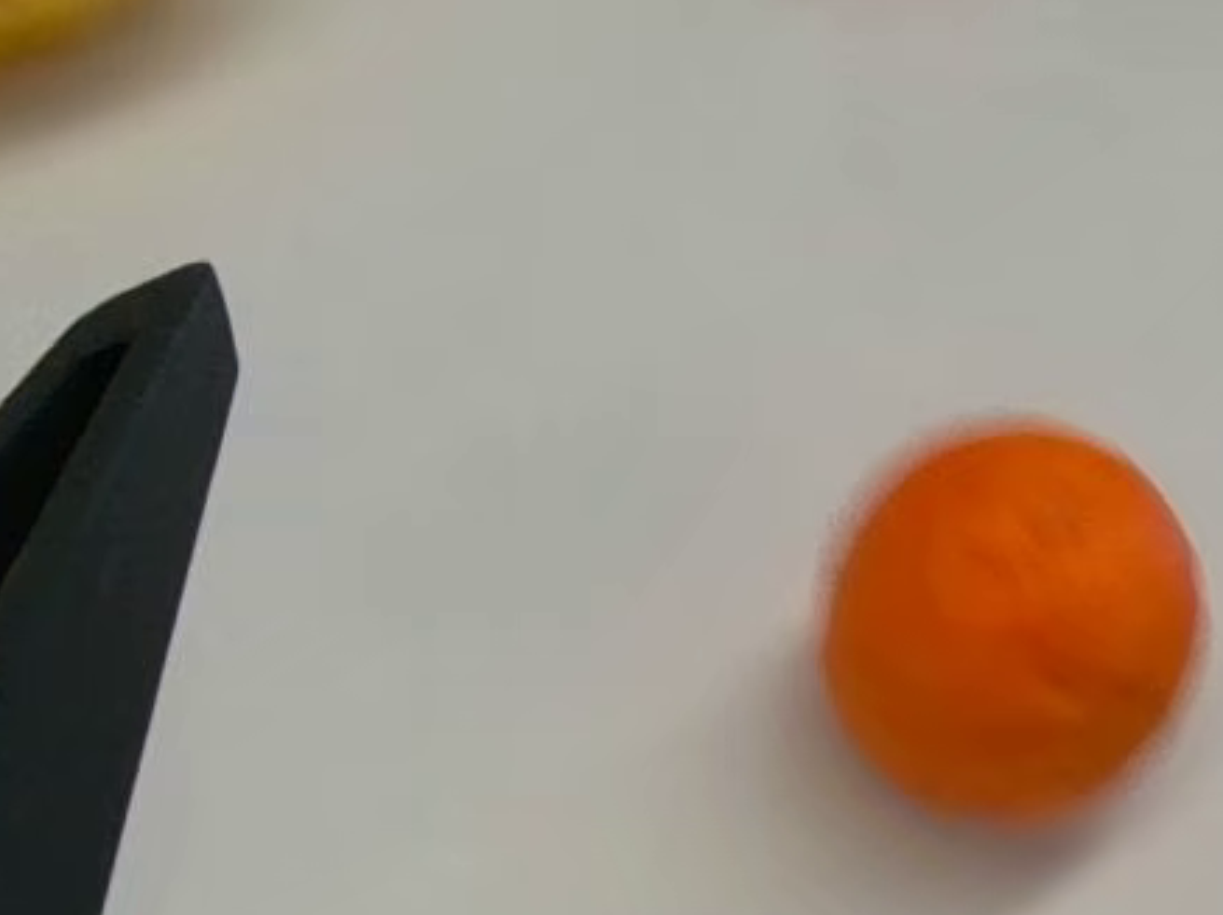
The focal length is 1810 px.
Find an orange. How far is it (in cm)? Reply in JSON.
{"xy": [1011, 630], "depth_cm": 32.4}
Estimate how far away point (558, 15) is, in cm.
48.8
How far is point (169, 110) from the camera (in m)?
0.454
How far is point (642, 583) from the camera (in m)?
0.397
